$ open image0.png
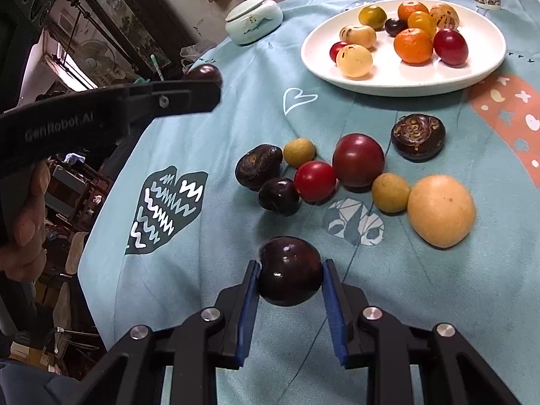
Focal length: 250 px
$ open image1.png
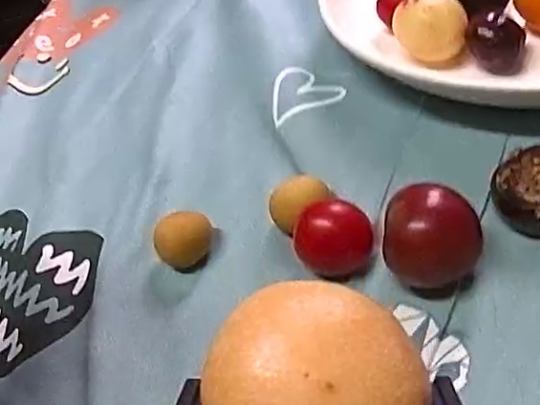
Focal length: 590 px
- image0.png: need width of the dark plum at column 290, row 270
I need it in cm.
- About 2.8 cm.
